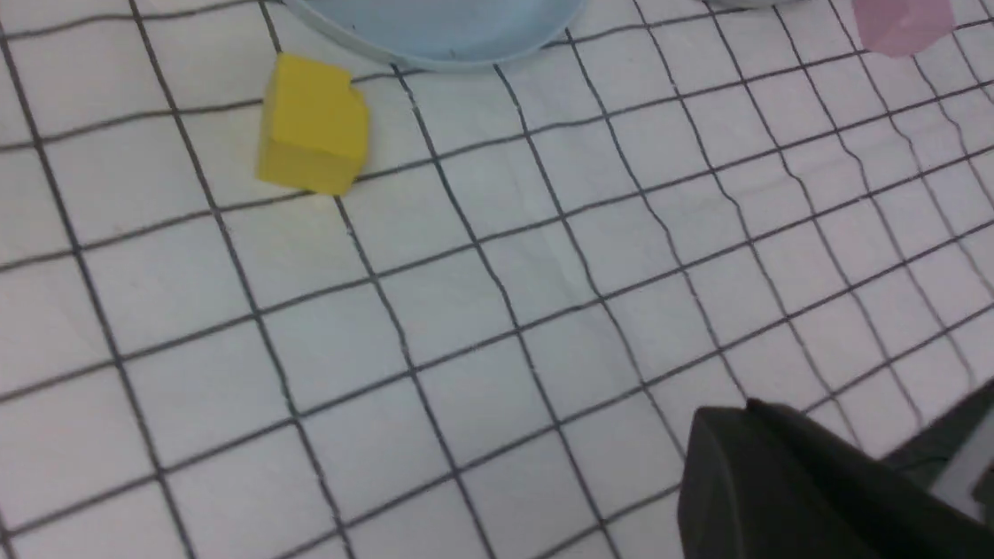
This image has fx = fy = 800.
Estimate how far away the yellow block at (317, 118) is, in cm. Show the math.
True size ≈ 4.7 cm
Edge pixels: (304, 189), (327, 65)
Apparent size = √((327 - 304)² + (189 - 65)²) = 126 px
Depth = focal length × true size / apparent size = 800 × 4.7 / 126 = 29.8 cm
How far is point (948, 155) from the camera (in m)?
0.462
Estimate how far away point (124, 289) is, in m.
0.279
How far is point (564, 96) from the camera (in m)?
0.375
